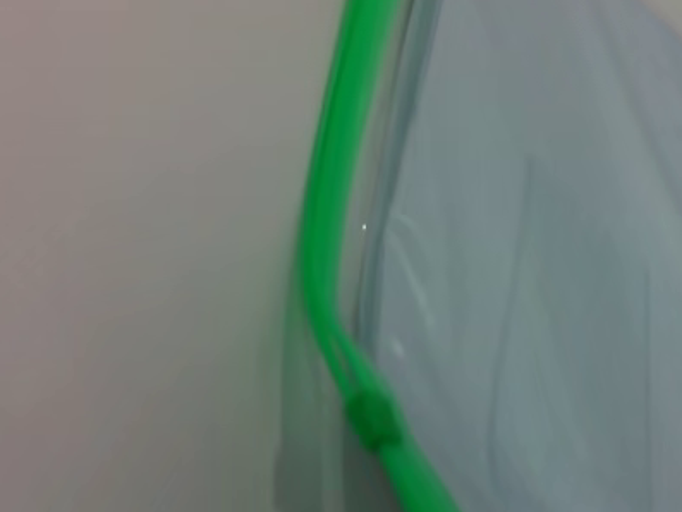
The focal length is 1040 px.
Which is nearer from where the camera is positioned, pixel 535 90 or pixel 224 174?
pixel 224 174

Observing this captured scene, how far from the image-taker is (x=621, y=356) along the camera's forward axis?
0.958 ft

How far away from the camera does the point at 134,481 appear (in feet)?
0.608

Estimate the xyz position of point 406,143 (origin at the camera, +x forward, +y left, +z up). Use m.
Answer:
(0.258, -0.016, 0.028)

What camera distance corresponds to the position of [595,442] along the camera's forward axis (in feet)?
0.894

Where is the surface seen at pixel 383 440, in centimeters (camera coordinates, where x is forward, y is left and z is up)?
(22.3, -0.9, -4.0)

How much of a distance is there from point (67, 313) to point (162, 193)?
0.033 m

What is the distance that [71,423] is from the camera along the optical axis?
0.595 feet

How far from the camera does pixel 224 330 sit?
0.207 meters

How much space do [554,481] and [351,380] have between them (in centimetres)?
6.8

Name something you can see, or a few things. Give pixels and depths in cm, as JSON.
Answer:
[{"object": "slider", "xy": [375, 416], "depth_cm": 22.2}]

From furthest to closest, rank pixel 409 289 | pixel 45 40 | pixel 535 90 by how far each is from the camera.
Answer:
1. pixel 535 90
2. pixel 409 289
3. pixel 45 40

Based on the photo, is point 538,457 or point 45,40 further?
point 538,457

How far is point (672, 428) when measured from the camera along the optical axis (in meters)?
0.300

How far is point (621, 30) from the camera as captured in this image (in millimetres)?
353

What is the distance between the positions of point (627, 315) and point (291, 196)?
12.3 centimetres

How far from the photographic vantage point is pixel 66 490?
0.177 metres

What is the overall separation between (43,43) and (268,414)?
0.269 feet
